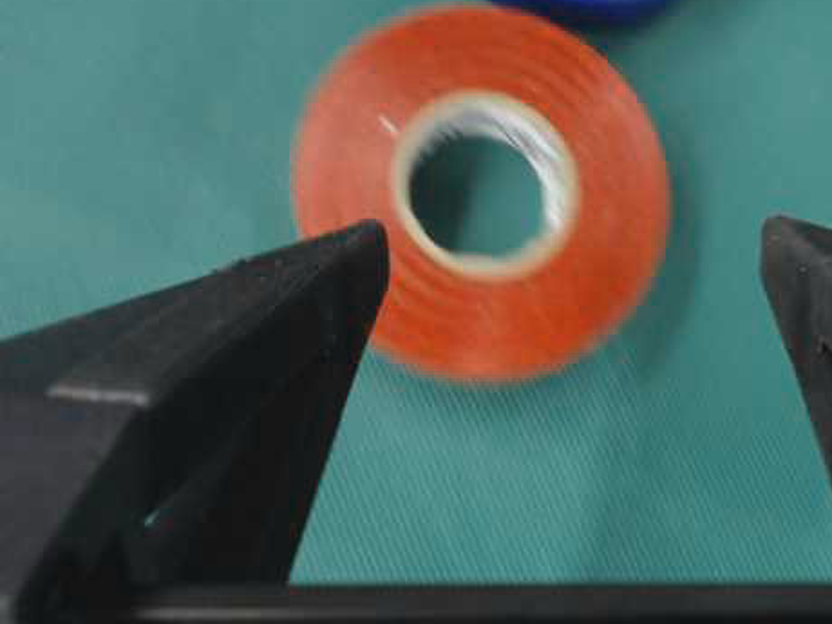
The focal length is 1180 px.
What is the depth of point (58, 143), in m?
0.24
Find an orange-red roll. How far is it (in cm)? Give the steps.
Location: (472, 71)
Opposite edges: (381, 28), (588, 350)
Apparent span = sqrt((588 - 381)^2 + (350 - 28)^2) = 383 px
Real span ≈ 7.6 cm
Distance = focal length * real span / apparent span = 1180 * 7.6 / 383 = 23.4 cm
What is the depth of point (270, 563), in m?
0.12
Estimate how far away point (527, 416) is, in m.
0.24
